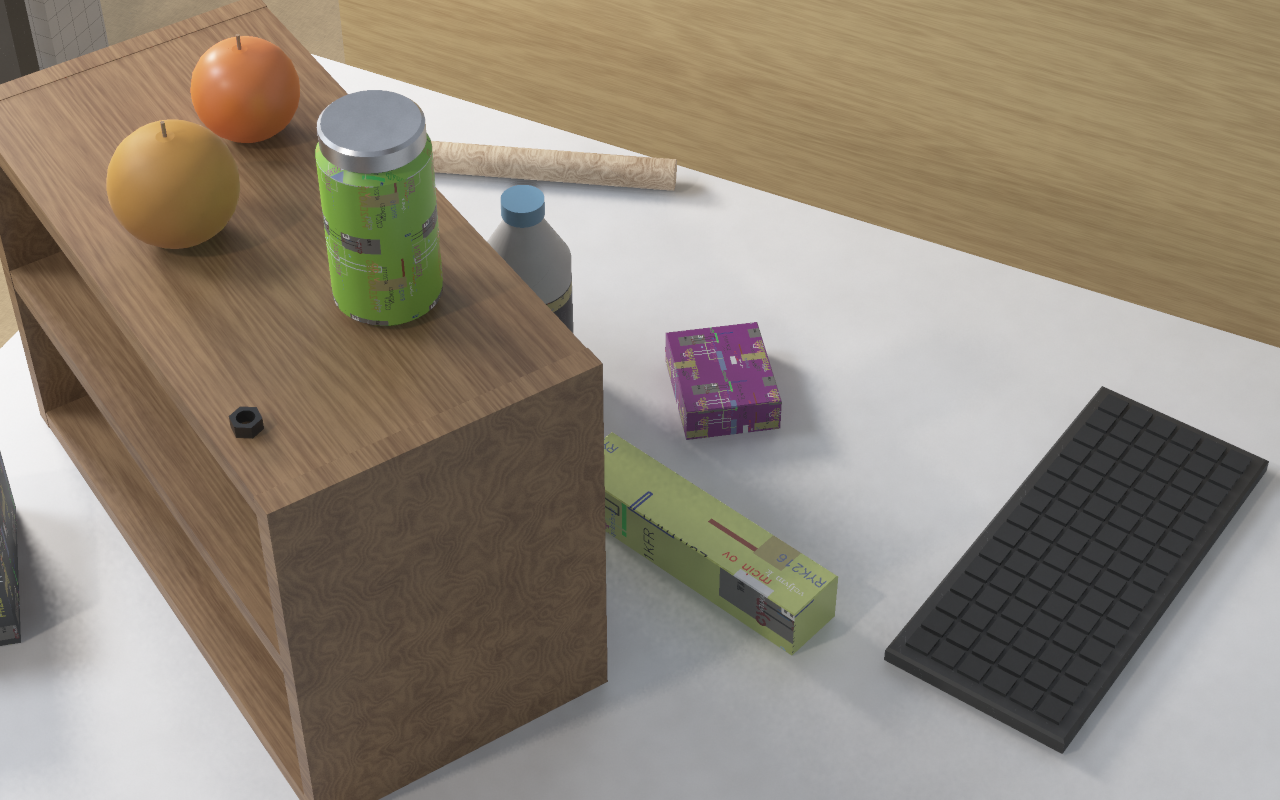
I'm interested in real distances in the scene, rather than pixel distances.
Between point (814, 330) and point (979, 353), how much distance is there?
123mm

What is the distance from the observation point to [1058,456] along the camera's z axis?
1.612 metres

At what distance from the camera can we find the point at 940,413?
5.468ft

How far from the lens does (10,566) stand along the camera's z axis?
4.987 ft

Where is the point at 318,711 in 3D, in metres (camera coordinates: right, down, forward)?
(-0.186, 0.180, 1.338)

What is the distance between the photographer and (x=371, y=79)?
76.85 inches

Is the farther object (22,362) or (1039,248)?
(1039,248)

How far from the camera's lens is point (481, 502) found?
1.307 metres

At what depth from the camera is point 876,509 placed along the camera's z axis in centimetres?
160.0

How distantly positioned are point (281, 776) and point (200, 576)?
166 mm

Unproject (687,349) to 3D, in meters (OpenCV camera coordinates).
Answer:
(0.034, -0.036, 1.673)

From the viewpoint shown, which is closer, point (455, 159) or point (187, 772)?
point (187, 772)

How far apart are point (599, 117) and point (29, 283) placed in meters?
0.606

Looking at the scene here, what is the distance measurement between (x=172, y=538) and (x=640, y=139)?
2.029 feet

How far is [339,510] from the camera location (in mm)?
1243

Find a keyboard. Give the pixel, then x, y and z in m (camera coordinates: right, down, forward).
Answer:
(1077,568), at (0.290, 0.112, 1.538)

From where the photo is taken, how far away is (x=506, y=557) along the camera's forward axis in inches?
53.20

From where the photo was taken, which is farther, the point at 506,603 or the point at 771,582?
the point at 771,582
